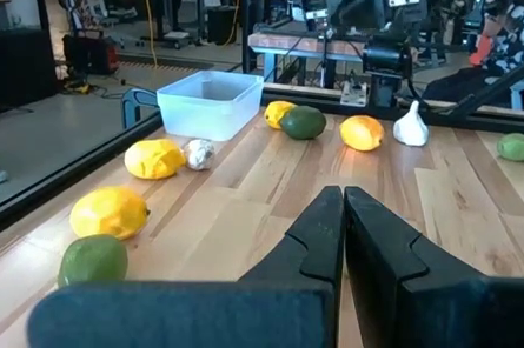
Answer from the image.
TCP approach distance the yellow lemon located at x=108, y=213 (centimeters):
19.6
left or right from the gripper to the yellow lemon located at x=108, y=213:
left
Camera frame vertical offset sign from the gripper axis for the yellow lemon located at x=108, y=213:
down
